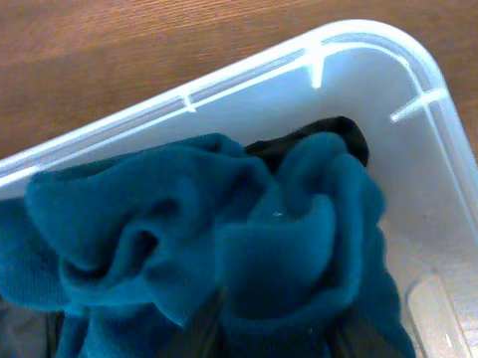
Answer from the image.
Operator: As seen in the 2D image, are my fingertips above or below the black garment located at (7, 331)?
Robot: The fingertips appear above the black garment located at (7, 331) in the 2D image.
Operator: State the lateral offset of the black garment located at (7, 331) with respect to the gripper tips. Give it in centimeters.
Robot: The horizontal offset in the image from the tool tip to the black garment located at (7, 331) is 15.1 centimeters to the left.
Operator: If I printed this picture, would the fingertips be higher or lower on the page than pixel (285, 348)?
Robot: The fingertips are higher in the picture.
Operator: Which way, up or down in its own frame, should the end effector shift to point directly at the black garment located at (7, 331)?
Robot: For pointing at the black garment located at (7, 331), the required vertical shift in the gripper's frame is down.
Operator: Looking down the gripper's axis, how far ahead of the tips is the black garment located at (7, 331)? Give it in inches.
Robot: Moving straight along its axis, the tool tip reaches the level of the black garment located at (7, 331) after 2.0 inches.
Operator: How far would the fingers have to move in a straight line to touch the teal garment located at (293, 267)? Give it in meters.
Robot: The teal garment located at (293, 267) lies roughly 0.024 meters from the fingertips.
